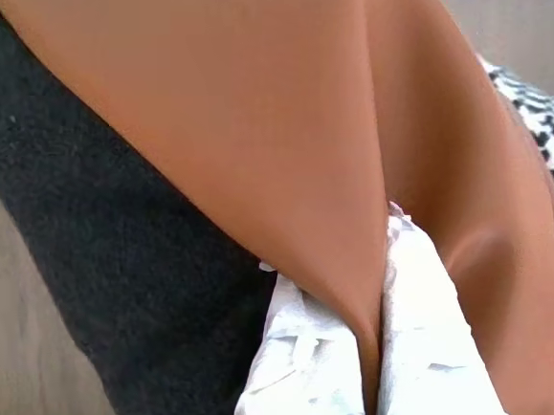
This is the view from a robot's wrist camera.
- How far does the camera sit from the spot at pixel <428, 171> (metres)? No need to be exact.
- 0.14 metres
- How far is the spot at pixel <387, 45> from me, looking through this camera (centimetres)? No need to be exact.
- 13 centimetres
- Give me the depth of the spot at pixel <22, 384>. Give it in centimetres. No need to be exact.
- 57 centimetres
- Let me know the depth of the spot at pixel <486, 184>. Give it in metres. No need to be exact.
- 0.14 metres
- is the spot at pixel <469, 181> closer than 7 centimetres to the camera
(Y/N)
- N
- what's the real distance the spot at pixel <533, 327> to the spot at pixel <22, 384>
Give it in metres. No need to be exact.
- 0.54 metres
